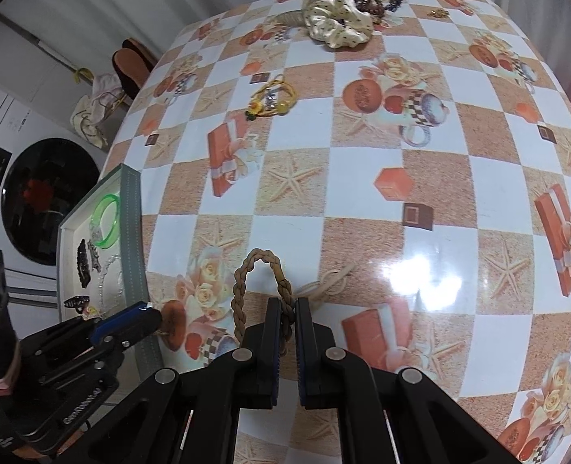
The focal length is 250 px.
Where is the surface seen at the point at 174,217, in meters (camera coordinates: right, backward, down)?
(-0.121, -0.256, -0.017)

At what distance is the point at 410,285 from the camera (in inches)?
6.45

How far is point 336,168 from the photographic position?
208 millimetres

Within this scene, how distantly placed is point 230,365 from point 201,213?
0.645 ft

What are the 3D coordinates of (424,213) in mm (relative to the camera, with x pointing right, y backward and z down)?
(109, -173, -15)

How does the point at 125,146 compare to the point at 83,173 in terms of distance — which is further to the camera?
the point at 83,173

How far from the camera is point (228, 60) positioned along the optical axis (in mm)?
316

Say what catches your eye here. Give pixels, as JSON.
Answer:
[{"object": "brown braided bracelet", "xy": [248, 275]}, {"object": "washing machine", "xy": [44, 206]}, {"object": "cream scrunchie", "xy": [341, 23]}]

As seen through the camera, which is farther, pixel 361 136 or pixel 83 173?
pixel 83 173

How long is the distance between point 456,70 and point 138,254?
426 millimetres

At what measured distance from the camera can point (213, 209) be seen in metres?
0.239

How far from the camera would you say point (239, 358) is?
2.91 inches

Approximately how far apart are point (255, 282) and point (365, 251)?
0.304 ft

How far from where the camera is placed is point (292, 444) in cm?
15.3

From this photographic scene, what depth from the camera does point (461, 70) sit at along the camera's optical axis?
7.43 inches

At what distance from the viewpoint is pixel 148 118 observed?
0.338m

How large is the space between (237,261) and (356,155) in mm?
140

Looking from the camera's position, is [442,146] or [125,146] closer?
[442,146]
